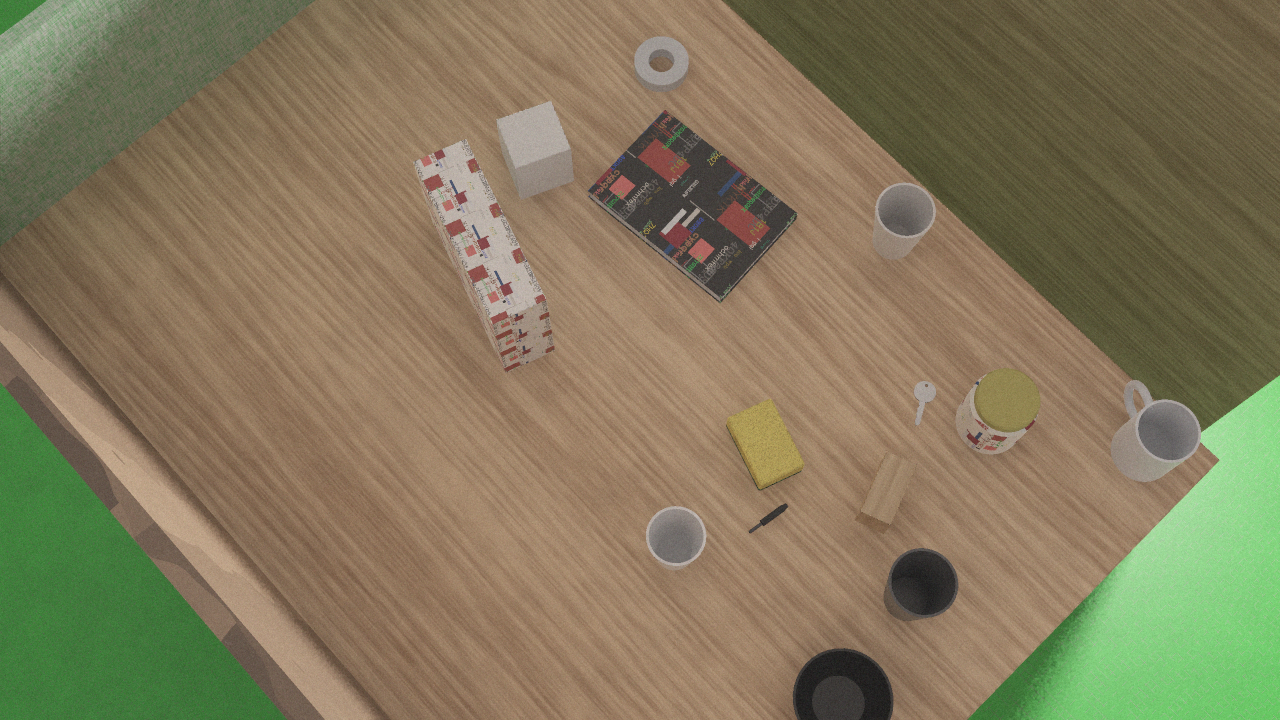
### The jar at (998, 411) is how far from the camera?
1.67 m.

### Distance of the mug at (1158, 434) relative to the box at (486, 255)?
0.80 m.

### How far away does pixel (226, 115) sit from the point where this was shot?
1.89 m.

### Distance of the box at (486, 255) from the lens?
1.65 m.

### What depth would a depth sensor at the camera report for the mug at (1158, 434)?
1.77 m.

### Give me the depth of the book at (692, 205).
1.84 m.

